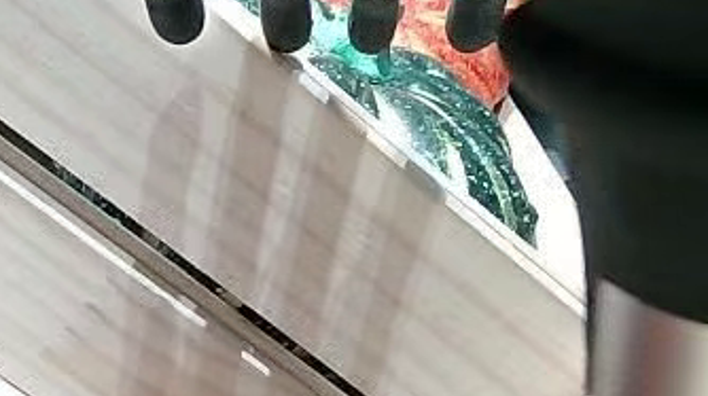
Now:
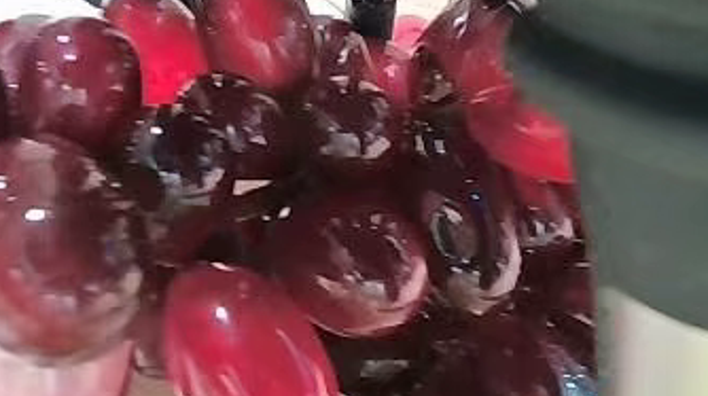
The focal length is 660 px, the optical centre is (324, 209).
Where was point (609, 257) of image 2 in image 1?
moved
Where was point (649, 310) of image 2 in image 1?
on the gripper
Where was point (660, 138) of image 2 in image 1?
on the gripper
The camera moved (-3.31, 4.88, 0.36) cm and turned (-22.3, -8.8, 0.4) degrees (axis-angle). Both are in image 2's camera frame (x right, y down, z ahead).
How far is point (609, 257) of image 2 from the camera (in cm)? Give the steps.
Match in image 1: it moved, so can't triangulate
Estimated depth ≈ 6.4 cm
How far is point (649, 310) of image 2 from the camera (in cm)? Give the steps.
Match in image 1: it moves with the camera, so can't triangulate
Estimated depth ≈ 6.4 cm
